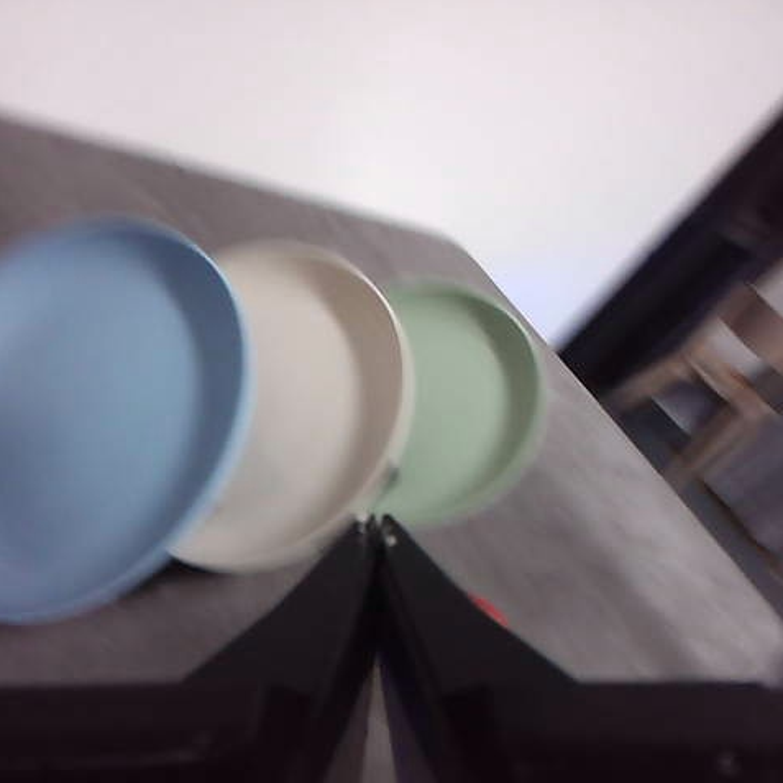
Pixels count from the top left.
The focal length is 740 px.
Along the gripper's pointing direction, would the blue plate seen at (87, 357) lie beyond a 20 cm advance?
Yes
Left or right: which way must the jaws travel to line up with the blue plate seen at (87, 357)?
Left
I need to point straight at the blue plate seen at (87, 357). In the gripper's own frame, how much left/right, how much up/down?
Left by 14.7 cm / down by 4.6 cm
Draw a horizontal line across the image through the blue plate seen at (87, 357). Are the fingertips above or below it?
Below
